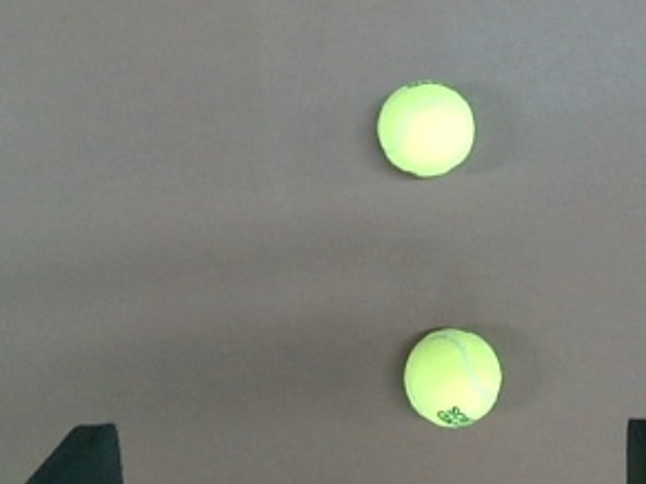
How wide is the yellow tennis ball at <453, 365> from the gripper's point of view (mm)?
Answer: approx. 66 mm
